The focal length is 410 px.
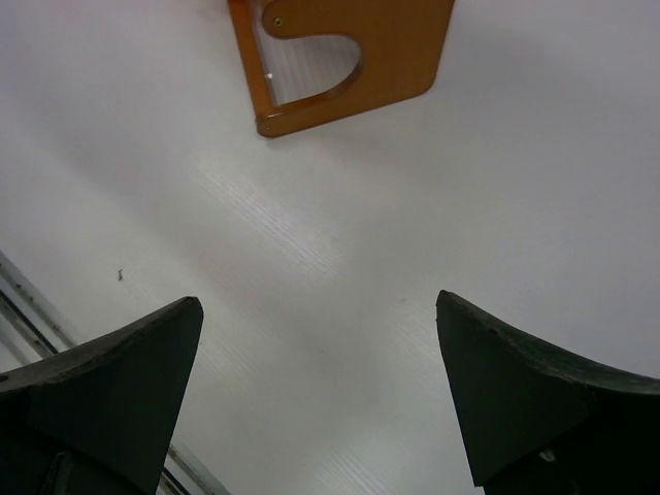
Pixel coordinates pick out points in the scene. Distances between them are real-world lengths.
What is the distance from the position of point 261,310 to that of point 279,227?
0.283 ft

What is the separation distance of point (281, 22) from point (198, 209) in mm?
212

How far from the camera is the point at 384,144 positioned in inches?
16.79

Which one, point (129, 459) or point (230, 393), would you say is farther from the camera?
point (230, 393)

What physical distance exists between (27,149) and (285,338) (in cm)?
37.5

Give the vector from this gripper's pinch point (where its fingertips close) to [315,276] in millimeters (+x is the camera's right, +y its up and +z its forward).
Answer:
(-12, -7, 254)

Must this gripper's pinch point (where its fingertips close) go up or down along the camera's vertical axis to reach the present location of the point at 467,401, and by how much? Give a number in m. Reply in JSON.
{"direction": "down", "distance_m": 0.024}

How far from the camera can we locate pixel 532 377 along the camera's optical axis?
0.08 metres

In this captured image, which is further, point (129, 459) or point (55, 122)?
point (55, 122)

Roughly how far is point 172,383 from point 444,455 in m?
0.31

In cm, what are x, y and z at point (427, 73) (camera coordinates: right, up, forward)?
(9.3, 17.2, 39.5)

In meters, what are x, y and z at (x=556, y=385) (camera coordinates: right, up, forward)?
(0.039, -0.023, 0.069)

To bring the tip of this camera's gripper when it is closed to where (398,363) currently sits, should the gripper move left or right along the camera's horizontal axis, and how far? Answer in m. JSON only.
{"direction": "right", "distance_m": 0.067}

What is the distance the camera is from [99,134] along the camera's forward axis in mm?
461

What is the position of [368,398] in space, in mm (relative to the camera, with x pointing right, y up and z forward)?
(34, -136, 374)

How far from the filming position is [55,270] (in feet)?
1.41

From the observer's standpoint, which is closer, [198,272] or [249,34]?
[198,272]

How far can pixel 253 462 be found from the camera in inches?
14.64

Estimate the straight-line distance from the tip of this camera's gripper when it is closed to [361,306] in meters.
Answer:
0.25

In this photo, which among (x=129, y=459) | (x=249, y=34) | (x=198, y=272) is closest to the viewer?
(x=129, y=459)

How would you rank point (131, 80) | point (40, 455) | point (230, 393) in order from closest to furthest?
point (40, 455)
point (230, 393)
point (131, 80)

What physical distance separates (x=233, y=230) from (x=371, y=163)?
159mm

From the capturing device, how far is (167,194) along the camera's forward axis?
1.434ft

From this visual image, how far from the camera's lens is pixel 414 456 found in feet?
1.18

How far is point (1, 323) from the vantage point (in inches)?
16.67

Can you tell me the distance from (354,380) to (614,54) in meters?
0.43

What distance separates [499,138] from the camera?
1.366 feet
